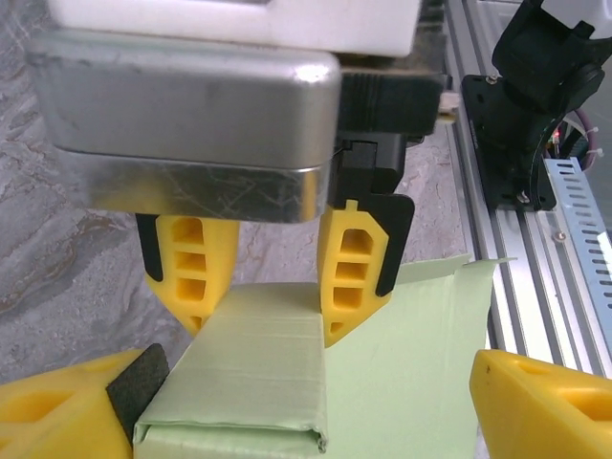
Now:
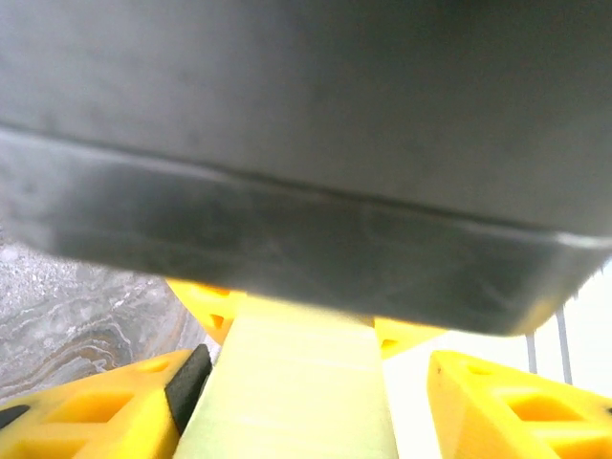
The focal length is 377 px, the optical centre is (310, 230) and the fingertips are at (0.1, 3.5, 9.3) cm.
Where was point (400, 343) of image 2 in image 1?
[345, 324]
